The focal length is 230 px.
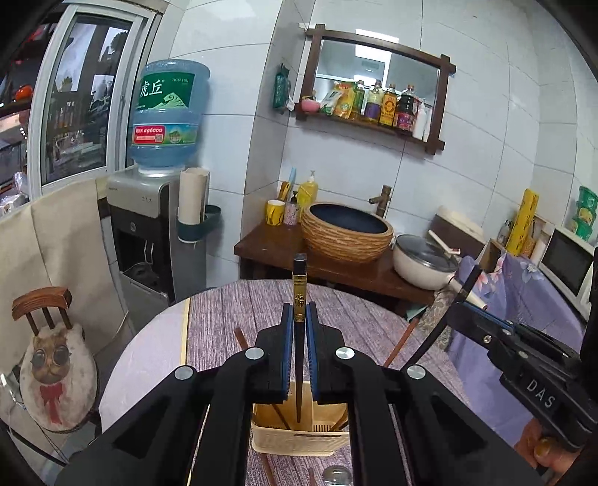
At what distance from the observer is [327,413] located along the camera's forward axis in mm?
282

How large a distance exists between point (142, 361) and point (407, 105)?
4.116ft

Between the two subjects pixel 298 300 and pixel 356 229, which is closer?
pixel 298 300

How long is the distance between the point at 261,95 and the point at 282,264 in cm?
62.3

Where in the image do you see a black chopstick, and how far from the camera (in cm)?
(299, 295), 11.1 cm

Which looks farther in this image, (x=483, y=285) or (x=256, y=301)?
(x=483, y=285)

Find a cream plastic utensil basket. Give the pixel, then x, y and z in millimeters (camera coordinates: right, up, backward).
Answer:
(299, 437), at (-1, -209, -194)

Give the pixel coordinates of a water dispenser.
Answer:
(156, 224)

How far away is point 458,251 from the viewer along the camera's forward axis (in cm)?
74.2

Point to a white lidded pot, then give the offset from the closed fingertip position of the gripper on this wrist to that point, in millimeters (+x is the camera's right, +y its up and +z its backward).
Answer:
[426, 262], offset (441, -5, -582)

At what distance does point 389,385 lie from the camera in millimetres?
64

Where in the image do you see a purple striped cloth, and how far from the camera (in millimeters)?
[354, 310], 625 millimeters

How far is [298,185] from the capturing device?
45.51 inches

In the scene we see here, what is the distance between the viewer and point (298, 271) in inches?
4.16

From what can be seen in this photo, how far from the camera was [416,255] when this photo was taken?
2.458ft

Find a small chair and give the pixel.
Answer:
(52, 355)

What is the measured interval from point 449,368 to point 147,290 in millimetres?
1044

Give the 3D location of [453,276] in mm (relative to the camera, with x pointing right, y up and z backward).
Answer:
(562, -93, -696)

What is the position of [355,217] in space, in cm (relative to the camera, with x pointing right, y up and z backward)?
(26.1, 15.6, -105.1)

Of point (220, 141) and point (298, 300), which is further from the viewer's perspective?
point (220, 141)

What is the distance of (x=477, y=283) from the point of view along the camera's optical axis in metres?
0.665

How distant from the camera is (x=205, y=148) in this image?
2.527 ft

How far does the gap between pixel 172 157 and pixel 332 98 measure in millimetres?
734
